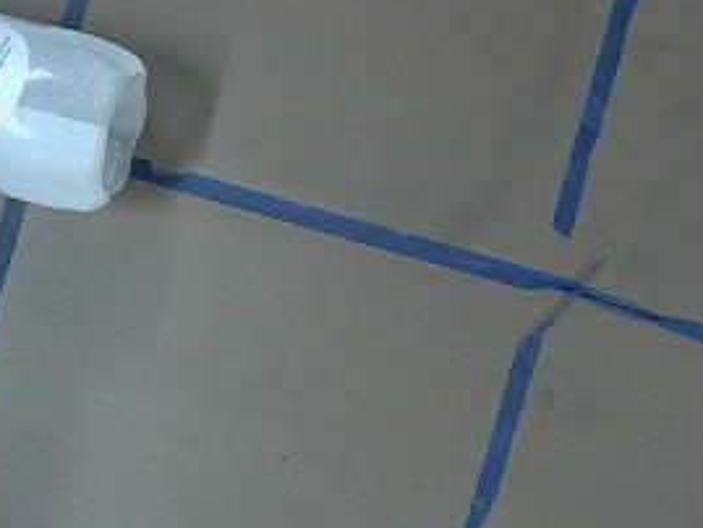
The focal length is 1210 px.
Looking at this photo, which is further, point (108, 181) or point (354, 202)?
point (354, 202)

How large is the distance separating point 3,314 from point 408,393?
0.19 m

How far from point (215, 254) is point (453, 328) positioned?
11.5 centimetres

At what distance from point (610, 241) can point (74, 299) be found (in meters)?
0.25

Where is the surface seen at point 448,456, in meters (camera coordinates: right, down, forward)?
(0.044, 0.088, 0.559)

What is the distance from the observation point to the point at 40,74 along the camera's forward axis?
19.49 inches

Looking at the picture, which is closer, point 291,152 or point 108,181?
point 108,181

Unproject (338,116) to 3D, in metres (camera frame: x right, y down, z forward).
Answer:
(-0.006, -0.068, 0.560)

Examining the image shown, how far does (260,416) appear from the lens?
1.846 feet

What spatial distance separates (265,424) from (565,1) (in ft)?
0.79

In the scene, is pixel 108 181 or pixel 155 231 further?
pixel 155 231

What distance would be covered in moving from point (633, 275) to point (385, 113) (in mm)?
137

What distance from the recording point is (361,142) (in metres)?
0.56

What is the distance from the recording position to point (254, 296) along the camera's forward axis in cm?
56.3

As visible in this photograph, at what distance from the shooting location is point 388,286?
560 millimetres

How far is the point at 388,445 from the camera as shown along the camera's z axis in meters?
0.56

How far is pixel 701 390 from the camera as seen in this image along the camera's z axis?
554 millimetres

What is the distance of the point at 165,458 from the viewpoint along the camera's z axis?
56.5cm

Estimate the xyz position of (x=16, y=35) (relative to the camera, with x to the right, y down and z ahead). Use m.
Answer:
(-0.138, -0.094, 0.502)

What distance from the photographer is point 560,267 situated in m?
0.56

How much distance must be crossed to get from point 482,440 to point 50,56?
254 millimetres
